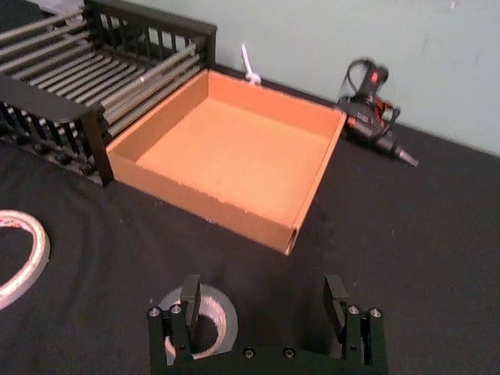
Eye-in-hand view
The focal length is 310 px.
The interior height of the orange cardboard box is 0.038 metres.
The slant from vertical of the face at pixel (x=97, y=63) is 89°.
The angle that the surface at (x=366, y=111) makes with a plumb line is 68°.
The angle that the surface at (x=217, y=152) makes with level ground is 0°.
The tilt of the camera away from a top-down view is 44°.
